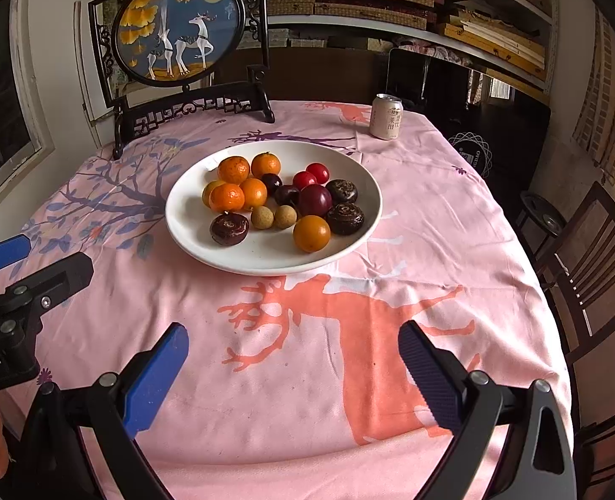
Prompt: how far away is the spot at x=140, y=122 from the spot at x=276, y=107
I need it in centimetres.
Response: About 36.1 centimetres.

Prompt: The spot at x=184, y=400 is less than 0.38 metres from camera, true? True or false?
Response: true

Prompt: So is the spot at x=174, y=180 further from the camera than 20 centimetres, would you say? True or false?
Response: true

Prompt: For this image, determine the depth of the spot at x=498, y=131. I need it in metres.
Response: 1.440 metres.

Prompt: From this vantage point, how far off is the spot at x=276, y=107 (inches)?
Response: Approximately 24.3 inches.

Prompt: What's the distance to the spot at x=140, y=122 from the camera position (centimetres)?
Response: Looks like 48.4 centimetres.

